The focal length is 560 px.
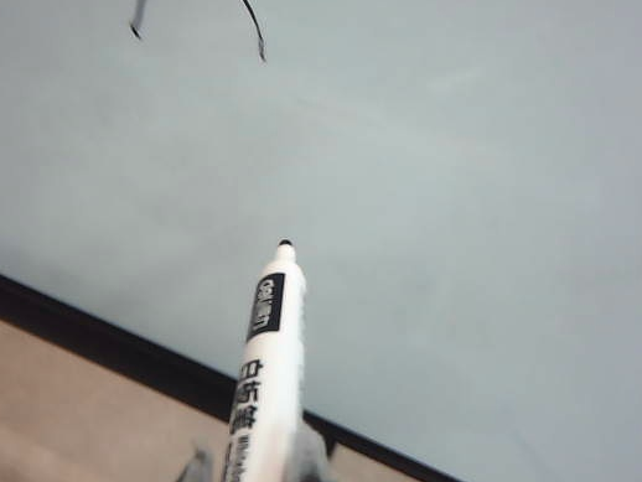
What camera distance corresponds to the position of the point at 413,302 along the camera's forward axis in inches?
12.61

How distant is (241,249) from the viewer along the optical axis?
34.8 cm

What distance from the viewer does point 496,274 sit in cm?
29.7

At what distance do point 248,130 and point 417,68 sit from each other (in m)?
0.099

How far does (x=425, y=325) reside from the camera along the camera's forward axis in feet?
1.060

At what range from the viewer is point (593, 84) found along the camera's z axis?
24.7cm

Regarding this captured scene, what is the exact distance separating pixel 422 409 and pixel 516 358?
0.069m

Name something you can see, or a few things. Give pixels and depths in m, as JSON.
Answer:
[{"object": "pen", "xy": [263, 376], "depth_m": 0.116}]

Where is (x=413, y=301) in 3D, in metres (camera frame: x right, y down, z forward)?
(0.052, 0.034, 0.320)

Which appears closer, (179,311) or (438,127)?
(438,127)

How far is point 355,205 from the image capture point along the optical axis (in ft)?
1.010

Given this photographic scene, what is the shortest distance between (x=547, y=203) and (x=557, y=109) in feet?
0.147

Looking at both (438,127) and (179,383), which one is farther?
(179,383)

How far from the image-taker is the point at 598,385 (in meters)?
0.305

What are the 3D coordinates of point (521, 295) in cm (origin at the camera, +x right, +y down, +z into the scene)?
(10.4, 2.8, 29.8)

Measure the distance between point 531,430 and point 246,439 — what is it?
275mm

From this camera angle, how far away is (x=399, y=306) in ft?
1.064

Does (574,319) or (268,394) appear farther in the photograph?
(574,319)
